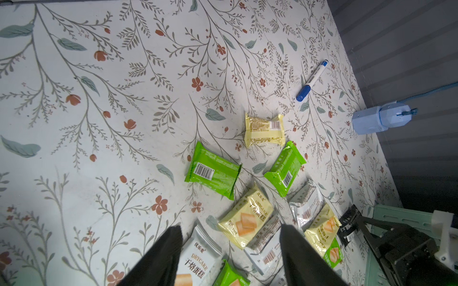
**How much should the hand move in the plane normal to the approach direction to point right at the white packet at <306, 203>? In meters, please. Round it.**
Right by 0.14 m / down by 0.13 m

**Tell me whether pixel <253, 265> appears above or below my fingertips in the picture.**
Below

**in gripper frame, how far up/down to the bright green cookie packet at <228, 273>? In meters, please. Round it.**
Down by 0.15 m

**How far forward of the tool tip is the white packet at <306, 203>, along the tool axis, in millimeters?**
~142 mm

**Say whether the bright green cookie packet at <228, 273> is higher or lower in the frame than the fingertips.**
Lower

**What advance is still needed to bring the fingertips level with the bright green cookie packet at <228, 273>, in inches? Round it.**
~2 in

